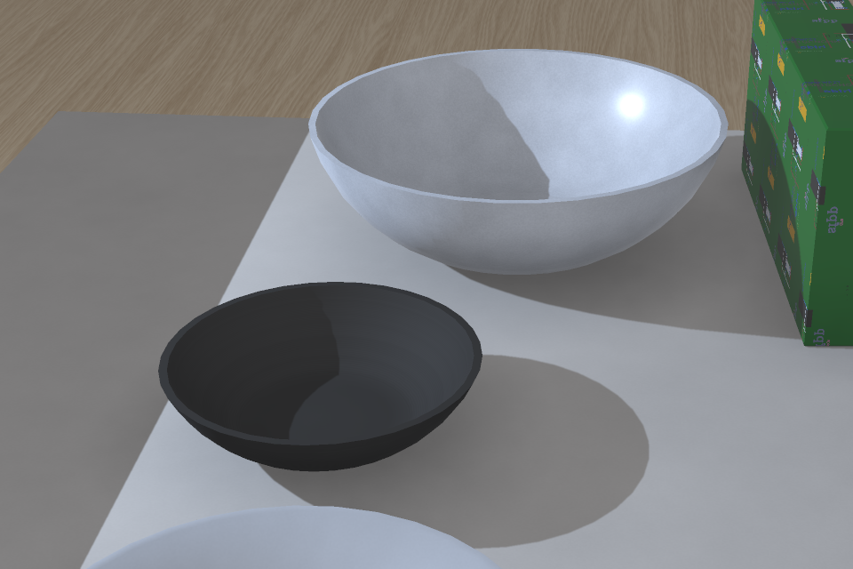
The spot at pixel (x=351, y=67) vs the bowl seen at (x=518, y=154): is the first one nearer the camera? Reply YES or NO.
NO
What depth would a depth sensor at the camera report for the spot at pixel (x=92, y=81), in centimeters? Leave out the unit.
293.1
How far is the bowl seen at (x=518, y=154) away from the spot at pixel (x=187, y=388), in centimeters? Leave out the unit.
25.5
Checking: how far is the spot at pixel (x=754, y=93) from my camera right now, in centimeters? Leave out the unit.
71.7
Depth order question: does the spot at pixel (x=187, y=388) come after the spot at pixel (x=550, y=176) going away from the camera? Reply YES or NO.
NO
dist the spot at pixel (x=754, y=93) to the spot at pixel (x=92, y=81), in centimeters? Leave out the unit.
236.6
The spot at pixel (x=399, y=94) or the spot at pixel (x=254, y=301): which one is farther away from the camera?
spot at pixel (x=399, y=94)
